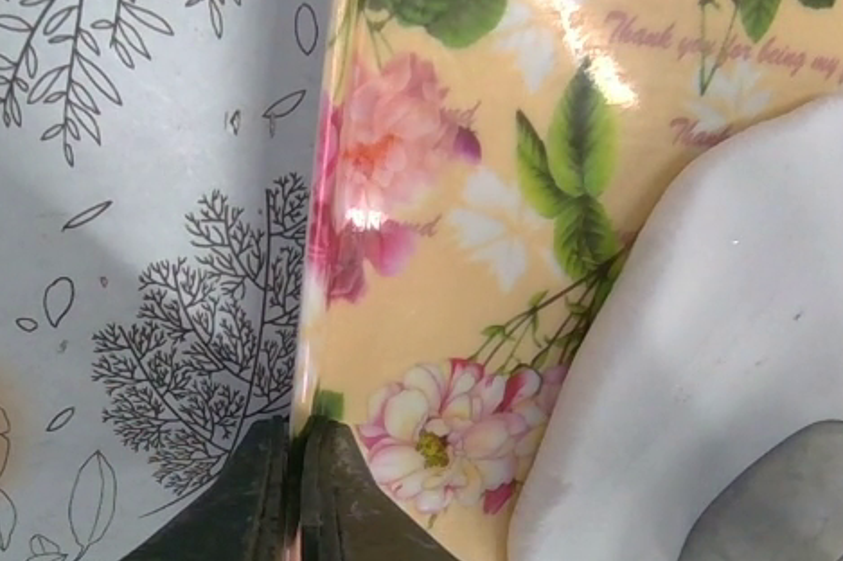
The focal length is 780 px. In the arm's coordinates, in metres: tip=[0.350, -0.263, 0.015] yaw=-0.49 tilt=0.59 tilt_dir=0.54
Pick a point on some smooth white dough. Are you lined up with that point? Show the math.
Smooth white dough: pixel (777, 315)
Where the gripper would land: (297, 433)
Error right in the picture ≈ 0.102 m
Error up in the picture ≈ 0.018 m
Picture right, in the arm's axes = (cos(yaw), sin(yaw)) = (cos(-0.49), sin(-0.49)) = (0.882, -0.471)
Picture up, in the arm's axes = (-sin(yaw), cos(yaw)) = (0.471, 0.882)
Move = error right × picture right + error up × picture up = 0.102 × (0.882, -0.471) + 0.018 × (0.471, 0.882) = (0.098, -0.032) m
New position = tip + move = (0.350, -0.263) + (0.098, -0.032) = (0.448, -0.295) m
Length of the move = √(0.098² + (-0.032)²) = 0.103 m
Lined up (within 0.02 m)? 0.103 ≥ 0.02, so no
